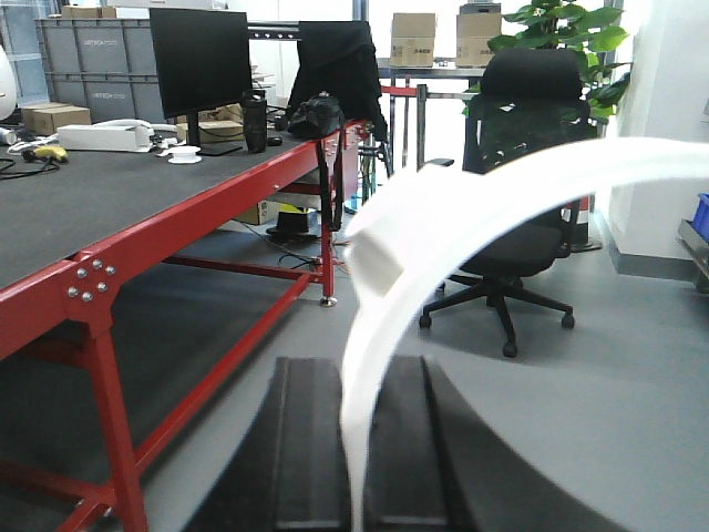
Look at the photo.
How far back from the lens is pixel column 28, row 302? 3.1 feet.
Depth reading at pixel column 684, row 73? It's roughly 7.5 feet from the lens.
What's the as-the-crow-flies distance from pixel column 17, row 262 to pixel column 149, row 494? 2.5 feet or so.
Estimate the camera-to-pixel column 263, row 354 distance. Roughly 6.8 feet from the viewpoint.
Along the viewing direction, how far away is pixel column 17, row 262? 3.4 feet, roughly.
